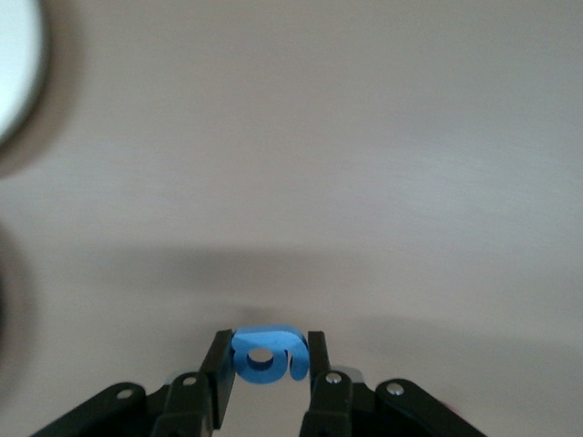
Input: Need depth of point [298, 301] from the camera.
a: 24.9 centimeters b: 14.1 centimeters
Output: a
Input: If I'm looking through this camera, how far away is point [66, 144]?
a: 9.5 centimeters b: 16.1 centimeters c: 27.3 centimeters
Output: c
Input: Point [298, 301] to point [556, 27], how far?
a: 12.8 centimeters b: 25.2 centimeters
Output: b
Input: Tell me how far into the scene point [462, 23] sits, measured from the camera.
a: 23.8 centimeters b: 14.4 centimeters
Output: a
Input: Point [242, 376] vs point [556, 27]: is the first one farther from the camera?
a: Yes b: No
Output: b
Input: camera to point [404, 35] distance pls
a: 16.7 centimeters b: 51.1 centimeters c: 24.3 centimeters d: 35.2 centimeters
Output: c
